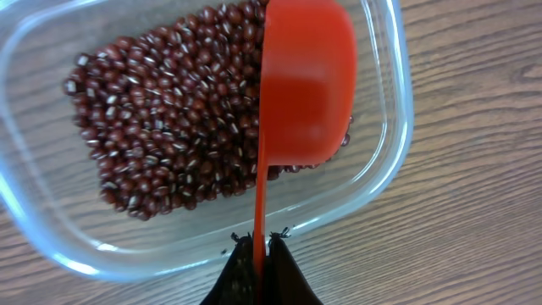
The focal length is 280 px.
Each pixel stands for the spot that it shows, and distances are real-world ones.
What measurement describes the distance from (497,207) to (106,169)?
28.5cm

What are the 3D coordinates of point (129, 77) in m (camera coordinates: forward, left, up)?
(0.136, 0.069, 0.037)

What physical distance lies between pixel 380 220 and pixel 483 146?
0.321 feet

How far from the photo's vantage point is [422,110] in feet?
0.64

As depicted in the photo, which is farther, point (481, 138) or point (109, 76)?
point (481, 138)

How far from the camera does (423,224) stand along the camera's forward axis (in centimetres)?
21.6

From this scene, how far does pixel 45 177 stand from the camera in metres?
0.17

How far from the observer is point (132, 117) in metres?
0.14

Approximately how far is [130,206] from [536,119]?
29.0cm

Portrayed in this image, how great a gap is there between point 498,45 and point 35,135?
12.09 inches

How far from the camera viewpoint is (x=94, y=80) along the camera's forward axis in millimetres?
132

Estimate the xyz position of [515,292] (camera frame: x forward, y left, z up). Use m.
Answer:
(0.248, -0.224, -0.129)

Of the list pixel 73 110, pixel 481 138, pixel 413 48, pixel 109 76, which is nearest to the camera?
pixel 109 76

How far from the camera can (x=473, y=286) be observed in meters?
0.24

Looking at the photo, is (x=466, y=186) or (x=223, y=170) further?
(x=466, y=186)

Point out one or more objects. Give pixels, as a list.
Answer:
- clear rounded-rectangular tub (389,152)
- red scoop (305,85)

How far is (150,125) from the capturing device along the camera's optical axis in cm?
14.0

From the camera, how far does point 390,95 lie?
188 millimetres
